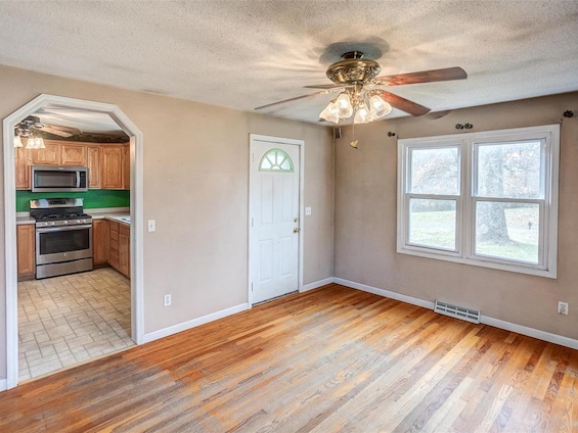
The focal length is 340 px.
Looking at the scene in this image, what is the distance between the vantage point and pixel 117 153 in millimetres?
6079

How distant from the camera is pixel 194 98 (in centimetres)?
336

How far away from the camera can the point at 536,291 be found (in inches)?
139

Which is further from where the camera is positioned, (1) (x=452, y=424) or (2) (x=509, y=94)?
(2) (x=509, y=94)

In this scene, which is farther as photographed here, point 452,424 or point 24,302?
point 24,302

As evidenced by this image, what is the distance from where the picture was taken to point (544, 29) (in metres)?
1.89

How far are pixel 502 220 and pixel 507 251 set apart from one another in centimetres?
34

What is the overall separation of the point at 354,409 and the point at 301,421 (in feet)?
1.30

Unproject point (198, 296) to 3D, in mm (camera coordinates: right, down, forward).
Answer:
(-979, 871, 3683)

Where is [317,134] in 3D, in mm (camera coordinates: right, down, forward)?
(402, -1170, 4897)

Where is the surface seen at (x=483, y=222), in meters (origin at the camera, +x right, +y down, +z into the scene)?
(2.13, 0.06, 3.86)

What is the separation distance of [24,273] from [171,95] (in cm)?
397

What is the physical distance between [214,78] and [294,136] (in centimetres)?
198

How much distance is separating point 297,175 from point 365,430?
3.19 m

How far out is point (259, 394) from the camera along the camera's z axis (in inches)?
98.4

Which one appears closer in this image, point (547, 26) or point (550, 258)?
point (547, 26)

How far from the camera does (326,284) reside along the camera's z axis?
5.21m

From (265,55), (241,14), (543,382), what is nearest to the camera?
(241,14)

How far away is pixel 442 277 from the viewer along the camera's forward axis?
420cm

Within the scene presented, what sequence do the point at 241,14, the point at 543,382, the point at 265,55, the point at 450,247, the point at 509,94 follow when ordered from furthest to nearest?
the point at 450,247, the point at 509,94, the point at 543,382, the point at 265,55, the point at 241,14

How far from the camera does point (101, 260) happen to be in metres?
5.88

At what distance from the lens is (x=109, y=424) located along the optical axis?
84.1 inches

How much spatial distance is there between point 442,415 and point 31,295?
4.93 meters
